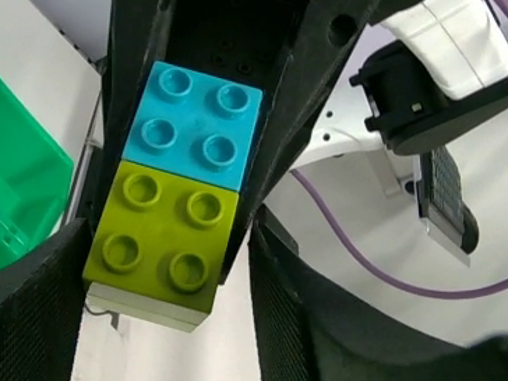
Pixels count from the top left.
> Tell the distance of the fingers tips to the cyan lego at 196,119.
0.031 m
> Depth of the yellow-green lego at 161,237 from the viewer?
0.130 m
